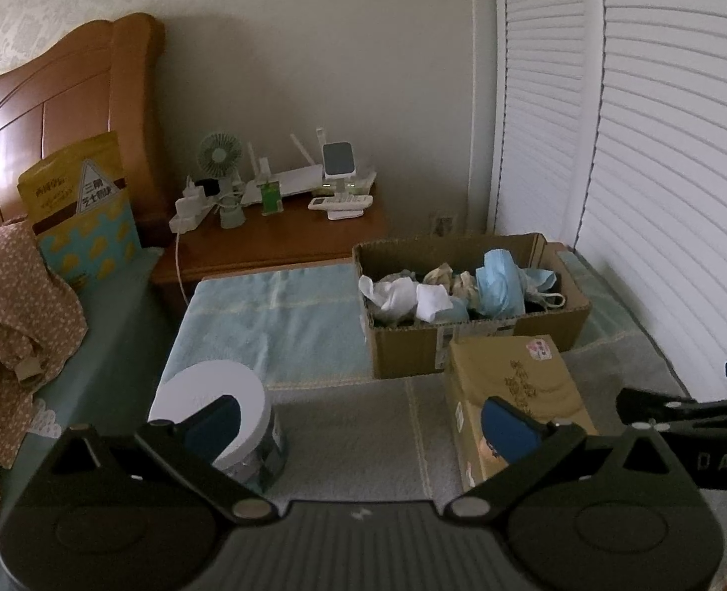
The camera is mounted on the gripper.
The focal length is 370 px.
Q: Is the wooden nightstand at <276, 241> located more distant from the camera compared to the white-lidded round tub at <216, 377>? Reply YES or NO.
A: YES
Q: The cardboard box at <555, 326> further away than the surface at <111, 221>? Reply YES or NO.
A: NO
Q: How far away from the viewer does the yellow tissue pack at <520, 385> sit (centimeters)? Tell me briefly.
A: The yellow tissue pack at <520, 385> lies at roughly 25.4 centimeters from the camera.
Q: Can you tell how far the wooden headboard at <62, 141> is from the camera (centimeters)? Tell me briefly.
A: The wooden headboard at <62, 141> sits 66.8 centimeters from the camera.
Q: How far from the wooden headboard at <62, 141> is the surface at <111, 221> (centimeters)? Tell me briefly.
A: The distance from the surface at <111, 221> to the wooden headboard at <62, 141> is 33.8 centimeters.
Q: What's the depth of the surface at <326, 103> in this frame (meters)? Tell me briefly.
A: In camera coordinates, the surface at <326, 103> has a depth of 0.857 meters.
